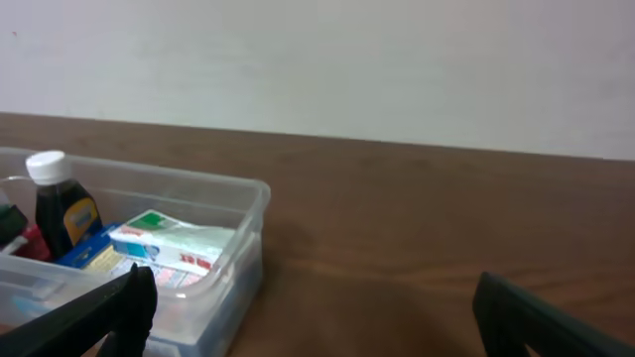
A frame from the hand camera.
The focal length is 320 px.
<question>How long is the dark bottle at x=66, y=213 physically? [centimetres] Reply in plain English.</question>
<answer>The physical length of the dark bottle at x=66, y=213 comes to roughly 9cm.</answer>
